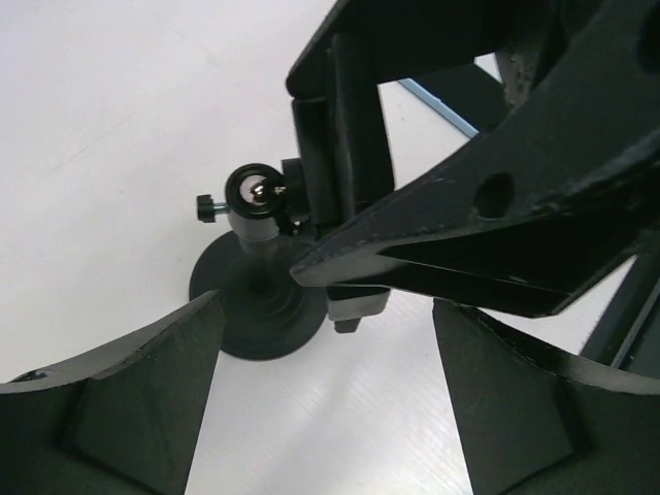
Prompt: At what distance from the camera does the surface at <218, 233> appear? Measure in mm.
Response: 340 mm

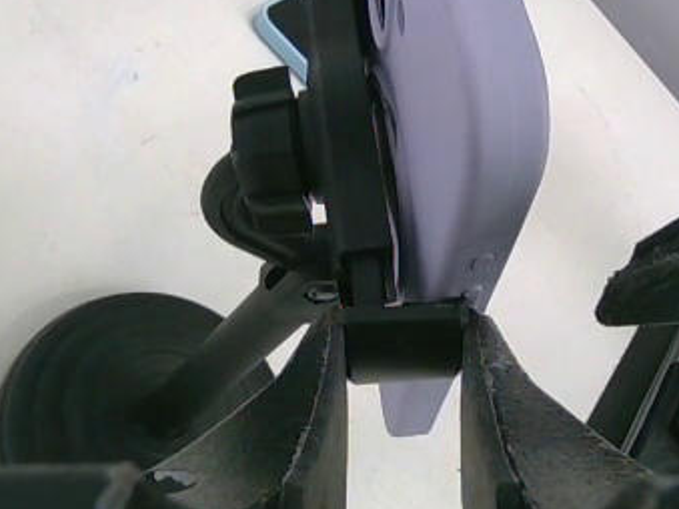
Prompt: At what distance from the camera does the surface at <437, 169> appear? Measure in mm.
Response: 120 mm

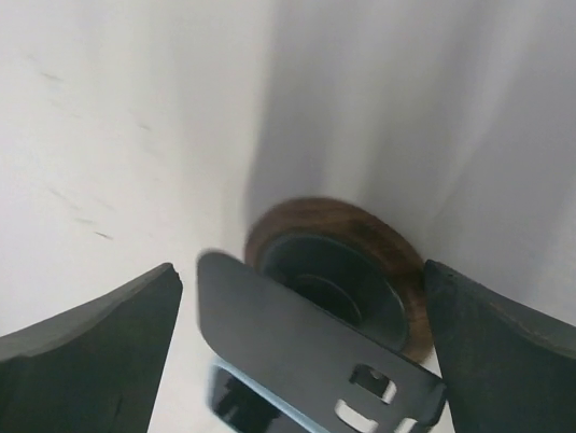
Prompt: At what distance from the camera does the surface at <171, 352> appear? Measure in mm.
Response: 305 mm

